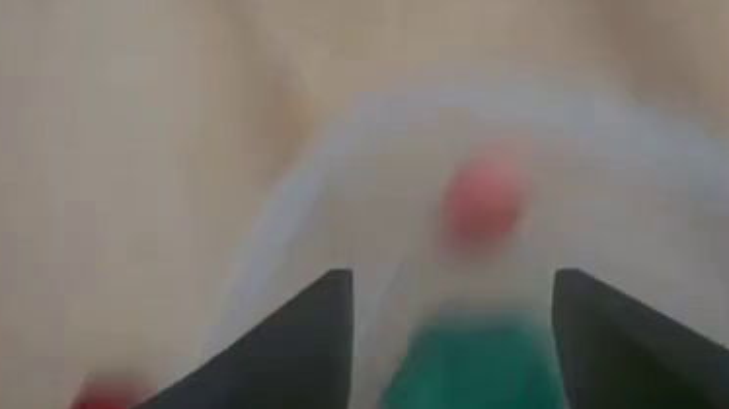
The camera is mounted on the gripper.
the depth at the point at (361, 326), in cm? about 20.5 centimetres
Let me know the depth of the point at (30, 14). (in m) about 0.240 metres
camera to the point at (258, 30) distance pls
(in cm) about 23.1 centimetres
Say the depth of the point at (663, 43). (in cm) about 21.7 centimetres
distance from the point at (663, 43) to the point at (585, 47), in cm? about 2.8 centimetres
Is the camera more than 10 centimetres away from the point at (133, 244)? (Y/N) Y
